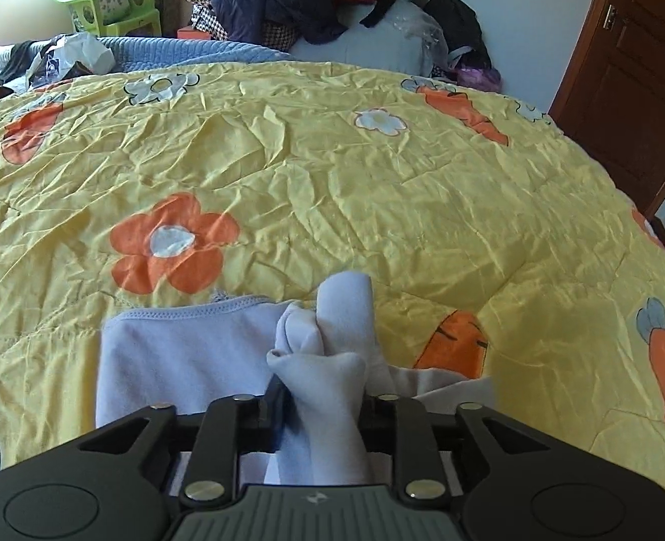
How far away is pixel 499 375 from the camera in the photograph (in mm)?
218

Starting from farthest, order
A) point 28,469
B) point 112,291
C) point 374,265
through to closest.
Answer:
point 374,265, point 112,291, point 28,469

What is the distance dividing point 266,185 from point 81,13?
1.878m

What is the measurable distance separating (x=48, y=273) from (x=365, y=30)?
145.2 cm

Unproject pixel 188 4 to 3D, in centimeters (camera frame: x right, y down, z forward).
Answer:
(-86.8, -167.5, 179.5)

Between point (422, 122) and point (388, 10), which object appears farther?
point (388, 10)

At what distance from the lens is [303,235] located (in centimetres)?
27.6

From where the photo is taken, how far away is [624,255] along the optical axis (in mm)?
336

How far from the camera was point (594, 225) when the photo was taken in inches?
14.25

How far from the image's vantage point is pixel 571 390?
8.61 inches

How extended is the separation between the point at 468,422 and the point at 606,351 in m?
0.256

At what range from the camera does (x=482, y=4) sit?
1383 mm

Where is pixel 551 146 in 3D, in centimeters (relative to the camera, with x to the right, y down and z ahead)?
(33.0, -18.8, 47.6)

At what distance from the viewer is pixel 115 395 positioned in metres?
0.151

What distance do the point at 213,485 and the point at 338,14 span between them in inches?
62.48

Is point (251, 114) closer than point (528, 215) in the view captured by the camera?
No

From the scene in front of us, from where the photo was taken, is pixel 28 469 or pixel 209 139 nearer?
pixel 28 469

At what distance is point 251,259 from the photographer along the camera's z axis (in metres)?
0.249

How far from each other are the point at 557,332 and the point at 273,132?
32.4cm

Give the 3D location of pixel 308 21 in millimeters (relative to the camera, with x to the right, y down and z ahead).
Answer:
(-75, -893, 1136)

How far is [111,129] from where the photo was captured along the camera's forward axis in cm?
34.7

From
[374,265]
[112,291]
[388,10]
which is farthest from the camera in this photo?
[388,10]

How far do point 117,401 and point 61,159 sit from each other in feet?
0.961
